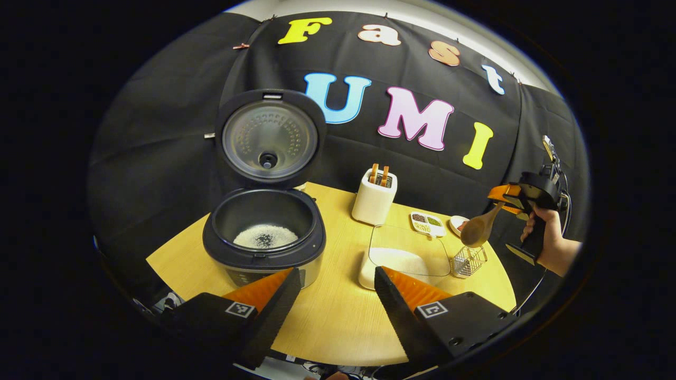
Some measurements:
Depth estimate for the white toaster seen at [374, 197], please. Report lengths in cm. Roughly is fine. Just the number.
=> 54
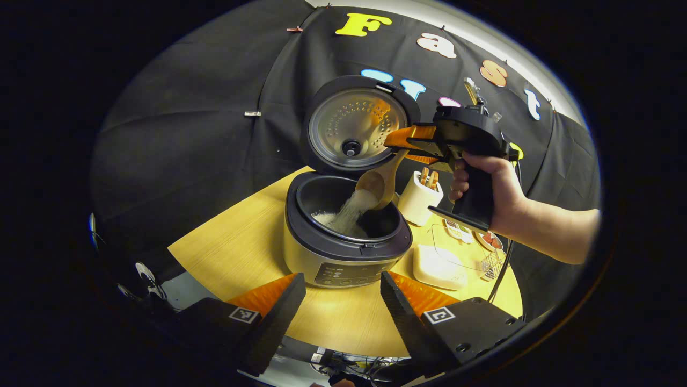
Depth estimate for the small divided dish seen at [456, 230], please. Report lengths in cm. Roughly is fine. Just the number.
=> 62
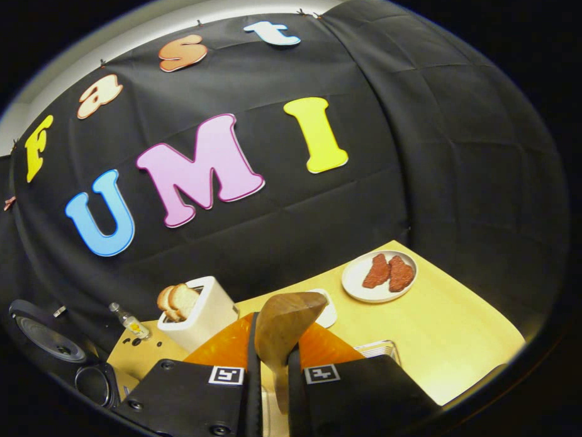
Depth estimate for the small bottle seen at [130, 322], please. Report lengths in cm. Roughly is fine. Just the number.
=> 42
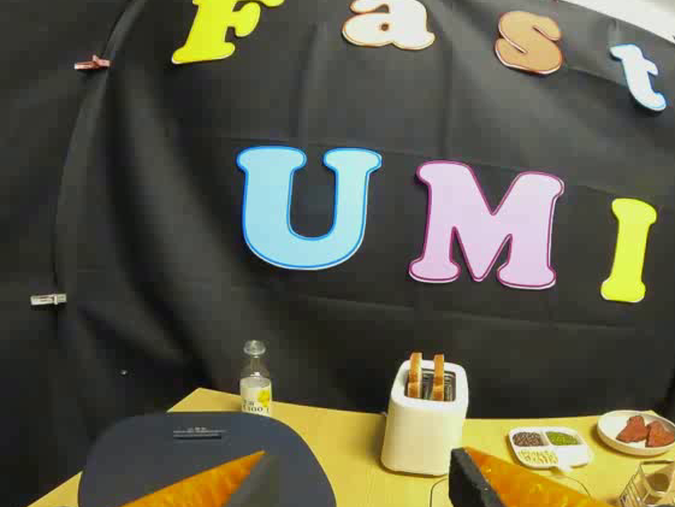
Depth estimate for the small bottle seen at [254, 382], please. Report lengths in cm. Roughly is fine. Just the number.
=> 68
